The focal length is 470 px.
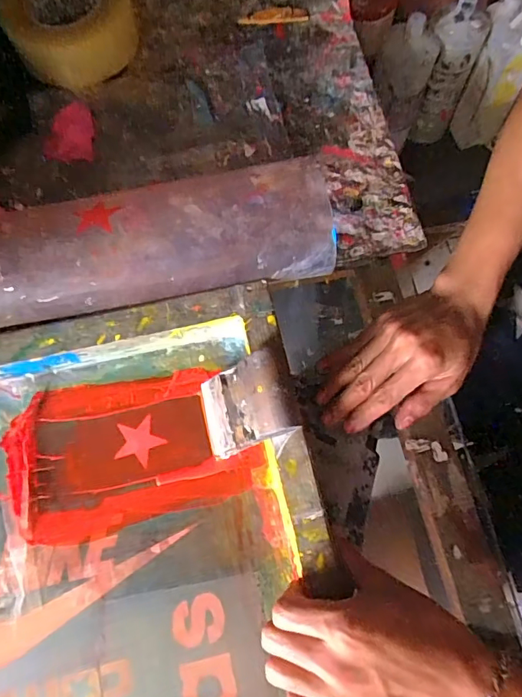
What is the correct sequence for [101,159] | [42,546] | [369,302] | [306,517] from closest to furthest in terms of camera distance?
[306,517] → [42,546] → [369,302] → [101,159]

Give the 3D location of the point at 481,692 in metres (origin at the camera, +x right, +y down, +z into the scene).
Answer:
(0.123, 0.192, 0.269)

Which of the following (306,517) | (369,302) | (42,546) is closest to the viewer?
(306,517)

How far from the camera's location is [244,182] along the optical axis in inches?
18.97

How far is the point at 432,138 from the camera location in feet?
2.589

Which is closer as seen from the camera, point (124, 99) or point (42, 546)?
point (42, 546)

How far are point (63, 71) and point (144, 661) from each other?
56.9 cm

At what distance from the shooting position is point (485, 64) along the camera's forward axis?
0.678m

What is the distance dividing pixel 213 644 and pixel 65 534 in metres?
0.141

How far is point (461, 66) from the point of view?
0.665 metres

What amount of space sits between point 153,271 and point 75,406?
137mm

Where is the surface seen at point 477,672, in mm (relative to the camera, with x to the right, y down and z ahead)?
(123, 183, 273)

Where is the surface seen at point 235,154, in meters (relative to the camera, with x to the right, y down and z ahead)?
(-0.027, -0.204, 0.491)

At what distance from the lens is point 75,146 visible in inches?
19.59

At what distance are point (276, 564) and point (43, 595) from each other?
179mm

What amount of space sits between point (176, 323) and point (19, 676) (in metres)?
0.282

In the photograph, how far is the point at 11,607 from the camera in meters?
0.363

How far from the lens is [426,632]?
285 millimetres

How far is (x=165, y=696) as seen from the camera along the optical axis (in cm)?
34.5

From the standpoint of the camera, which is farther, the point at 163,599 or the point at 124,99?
the point at 124,99

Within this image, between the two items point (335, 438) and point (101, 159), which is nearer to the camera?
point (335, 438)

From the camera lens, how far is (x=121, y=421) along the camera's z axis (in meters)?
0.404

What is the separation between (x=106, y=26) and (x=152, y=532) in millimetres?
500
